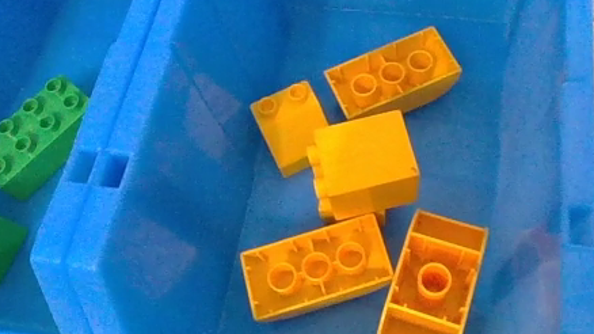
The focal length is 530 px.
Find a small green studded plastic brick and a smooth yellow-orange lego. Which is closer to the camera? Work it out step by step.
Small green studded plastic brick: at (29, 145), depth ≈ 27.2 cm
Smooth yellow-orange lego: at (327, 266), depth ≈ 24.1 cm
Depths: 24.1 < 27.2
Closer: smooth yellow-orange lego
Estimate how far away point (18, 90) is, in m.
0.31
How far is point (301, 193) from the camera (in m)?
0.27
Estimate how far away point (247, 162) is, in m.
0.27
